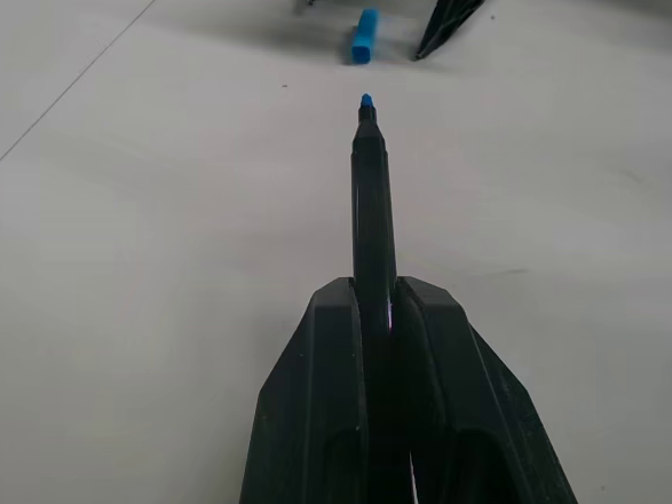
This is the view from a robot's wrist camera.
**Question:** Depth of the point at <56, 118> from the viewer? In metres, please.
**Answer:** 0.241 metres

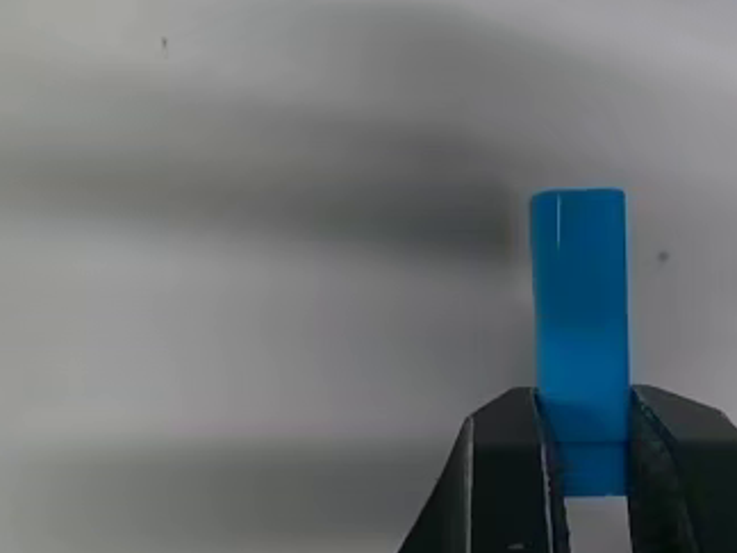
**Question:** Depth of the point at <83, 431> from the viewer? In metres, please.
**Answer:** 0.124 metres

